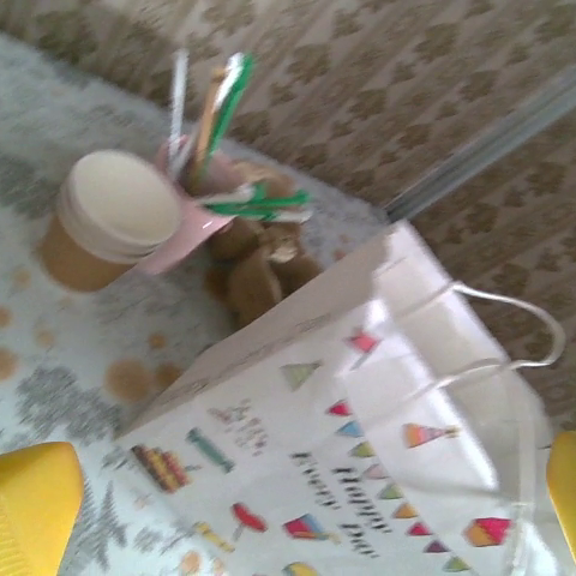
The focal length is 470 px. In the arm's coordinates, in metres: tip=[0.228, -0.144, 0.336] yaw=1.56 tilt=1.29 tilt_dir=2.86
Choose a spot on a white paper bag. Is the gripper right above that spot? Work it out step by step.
White paper bag: pixel (315, 447)
Where the gripper would land: left of the picture
Offset right in the picture ≈ 0.125 m
Offset up in the picture ≈ 0.080 m
Picture right, in the arm's axes = (cos(yaw), sin(yaw)) = (cos(1.56), sin(1.56)) = (0.011, 1.000)
Picture up, in the arm's axes = (-sin(yaw), cos(yaw)) = (-1.000, 0.011)
Move = offset right × picture right + offset up × picture up = 0.125 × (0.011, 1.000) + 0.080 × (-1.000, 0.011) = (-0.079, 0.126) m
Goal = tip + move = (0.228, -0.144) + (-0.079, 0.126) = (0.149, -0.018) m
Distance to move = √((-0.079)² + 0.126²) = 0.149 m
Lined up (within 0.02 m)? 0.149 ≥ 0.02, so no
